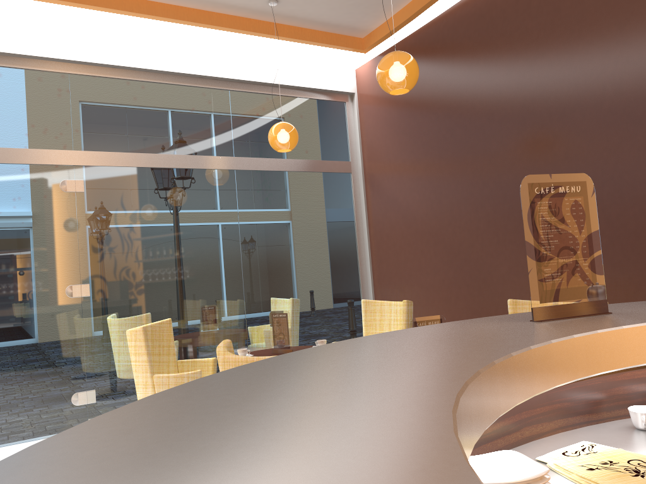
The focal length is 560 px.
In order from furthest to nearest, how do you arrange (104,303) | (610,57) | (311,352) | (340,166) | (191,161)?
(340,166) > (191,161) > (104,303) > (610,57) > (311,352)

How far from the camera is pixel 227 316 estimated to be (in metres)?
5.99

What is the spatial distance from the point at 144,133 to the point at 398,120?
2764 millimetres

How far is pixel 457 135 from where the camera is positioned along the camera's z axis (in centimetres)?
552

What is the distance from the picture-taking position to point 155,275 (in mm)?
5645

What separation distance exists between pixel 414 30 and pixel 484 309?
316cm

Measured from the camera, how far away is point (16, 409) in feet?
16.2

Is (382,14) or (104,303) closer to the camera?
(104,303)

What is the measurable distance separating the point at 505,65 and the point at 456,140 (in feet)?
2.86

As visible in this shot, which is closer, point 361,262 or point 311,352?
point 311,352

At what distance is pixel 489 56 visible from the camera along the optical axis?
5.09 m

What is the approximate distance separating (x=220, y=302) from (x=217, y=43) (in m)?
2.82

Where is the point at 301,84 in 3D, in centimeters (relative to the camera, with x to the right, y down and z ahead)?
(-25, -187, 662)

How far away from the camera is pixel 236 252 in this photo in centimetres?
611

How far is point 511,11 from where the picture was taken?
4.83 m

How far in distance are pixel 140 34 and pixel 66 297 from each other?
2.73 m

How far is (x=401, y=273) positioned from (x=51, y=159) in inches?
150

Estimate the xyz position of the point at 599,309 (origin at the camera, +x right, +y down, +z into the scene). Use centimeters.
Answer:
(80, 20, 162)

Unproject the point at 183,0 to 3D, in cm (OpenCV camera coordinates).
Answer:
(-134, -232, 537)

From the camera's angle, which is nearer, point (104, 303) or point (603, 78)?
point (603, 78)

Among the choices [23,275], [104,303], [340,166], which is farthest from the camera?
[340,166]

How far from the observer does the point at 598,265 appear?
163 centimetres

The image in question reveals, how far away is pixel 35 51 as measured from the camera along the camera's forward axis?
5.18 meters
